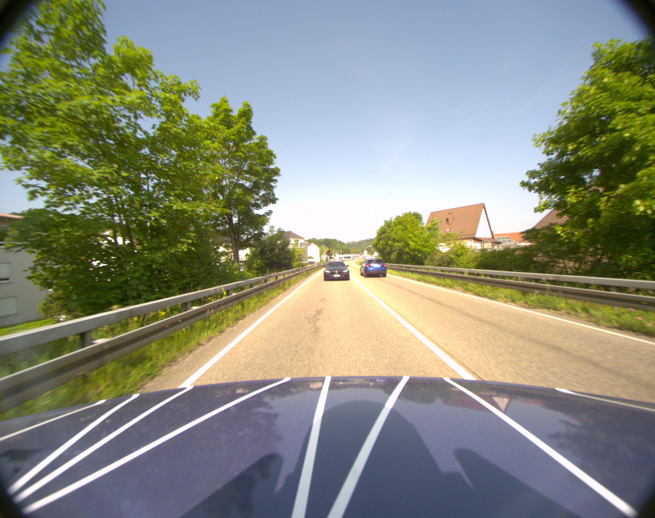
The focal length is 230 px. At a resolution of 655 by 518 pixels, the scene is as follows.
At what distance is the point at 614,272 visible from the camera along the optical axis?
7788 mm

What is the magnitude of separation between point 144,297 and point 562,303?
1181 cm

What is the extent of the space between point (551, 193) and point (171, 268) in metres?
12.0

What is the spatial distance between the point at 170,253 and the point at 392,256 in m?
24.4

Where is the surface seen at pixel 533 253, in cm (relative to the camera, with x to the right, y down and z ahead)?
(811, -33, 909)

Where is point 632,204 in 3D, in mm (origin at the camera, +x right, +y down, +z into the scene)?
(7089, -1331, 5373)

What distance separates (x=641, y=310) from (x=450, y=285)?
6.79 meters

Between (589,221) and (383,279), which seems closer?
(589,221)

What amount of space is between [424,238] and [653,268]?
13198 millimetres

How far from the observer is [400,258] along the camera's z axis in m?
27.2

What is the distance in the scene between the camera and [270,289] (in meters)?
9.75

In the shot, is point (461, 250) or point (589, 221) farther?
point (461, 250)

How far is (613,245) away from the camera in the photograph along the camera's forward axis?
6448 millimetres

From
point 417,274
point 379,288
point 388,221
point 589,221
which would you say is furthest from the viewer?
point 388,221

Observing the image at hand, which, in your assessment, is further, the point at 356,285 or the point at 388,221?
the point at 388,221

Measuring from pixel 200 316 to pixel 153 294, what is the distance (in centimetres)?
265

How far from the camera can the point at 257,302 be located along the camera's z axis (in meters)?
8.26

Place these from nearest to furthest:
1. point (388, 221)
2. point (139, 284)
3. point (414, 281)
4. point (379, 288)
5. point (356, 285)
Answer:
point (139, 284), point (379, 288), point (356, 285), point (414, 281), point (388, 221)

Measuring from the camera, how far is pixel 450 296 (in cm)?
952

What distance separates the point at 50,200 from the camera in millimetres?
4806

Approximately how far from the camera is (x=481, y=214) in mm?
39993

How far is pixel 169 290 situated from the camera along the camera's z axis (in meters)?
6.70

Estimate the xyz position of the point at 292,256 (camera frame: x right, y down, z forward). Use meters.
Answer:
(-3.22, -0.41, 20.42)
